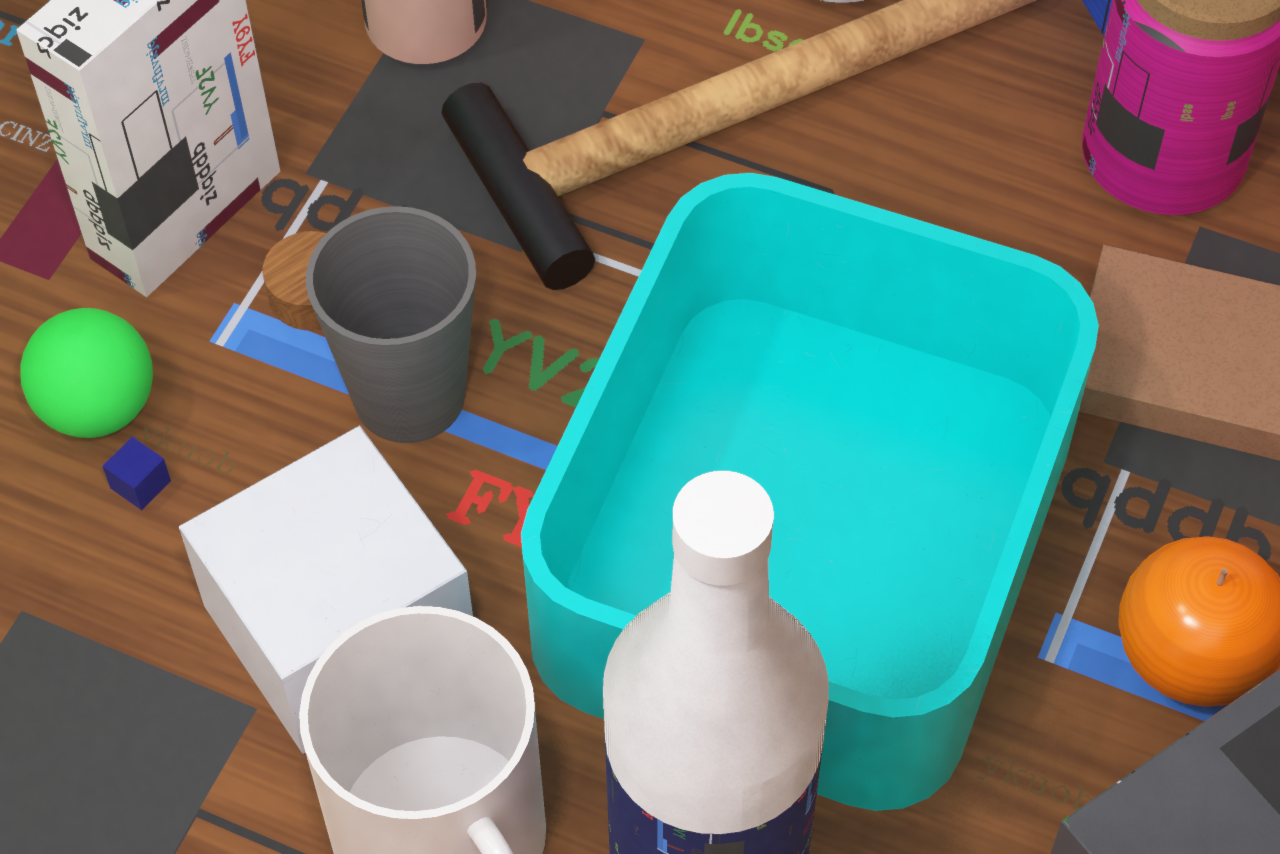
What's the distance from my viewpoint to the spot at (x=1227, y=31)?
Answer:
1.079 m.
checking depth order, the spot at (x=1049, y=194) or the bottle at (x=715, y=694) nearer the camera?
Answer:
The bottle at (x=715, y=694).
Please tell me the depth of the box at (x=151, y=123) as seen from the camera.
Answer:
1.095 m.
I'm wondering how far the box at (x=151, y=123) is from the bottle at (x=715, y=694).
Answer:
0.427 m.
